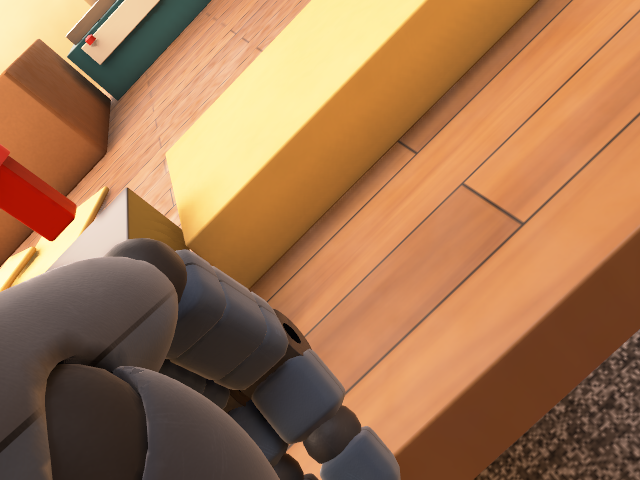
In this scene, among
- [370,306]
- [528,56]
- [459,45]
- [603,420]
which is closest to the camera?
[370,306]

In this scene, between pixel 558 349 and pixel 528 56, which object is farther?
pixel 528 56

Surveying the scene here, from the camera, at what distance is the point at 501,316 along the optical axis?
0.26m

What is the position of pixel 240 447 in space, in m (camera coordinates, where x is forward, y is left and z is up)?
(0.080, 0.011, -0.028)

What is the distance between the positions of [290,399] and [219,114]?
1.456 feet

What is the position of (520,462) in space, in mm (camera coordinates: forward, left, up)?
(1014, -342, -380)

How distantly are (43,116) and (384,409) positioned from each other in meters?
1.01

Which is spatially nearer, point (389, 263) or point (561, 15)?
point (389, 263)

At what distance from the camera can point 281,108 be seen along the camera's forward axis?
44.2cm

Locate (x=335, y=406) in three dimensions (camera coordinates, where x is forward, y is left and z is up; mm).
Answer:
(139, -4, -39)

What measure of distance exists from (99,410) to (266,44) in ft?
2.70

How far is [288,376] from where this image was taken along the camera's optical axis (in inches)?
5.48

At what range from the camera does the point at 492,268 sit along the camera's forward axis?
11.24 inches

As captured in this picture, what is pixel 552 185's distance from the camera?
29.2 centimetres

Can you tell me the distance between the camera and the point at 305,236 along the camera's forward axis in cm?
42.7

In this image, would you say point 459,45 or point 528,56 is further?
point 459,45

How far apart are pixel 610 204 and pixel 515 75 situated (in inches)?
5.55

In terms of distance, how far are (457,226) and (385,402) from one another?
0.339ft

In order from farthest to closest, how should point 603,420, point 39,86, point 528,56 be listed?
point 39,86, point 603,420, point 528,56

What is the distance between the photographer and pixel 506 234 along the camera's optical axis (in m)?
0.29

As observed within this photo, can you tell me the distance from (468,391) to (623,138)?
14.0 cm

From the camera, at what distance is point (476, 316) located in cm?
27.4

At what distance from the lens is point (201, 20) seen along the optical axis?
1363 mm
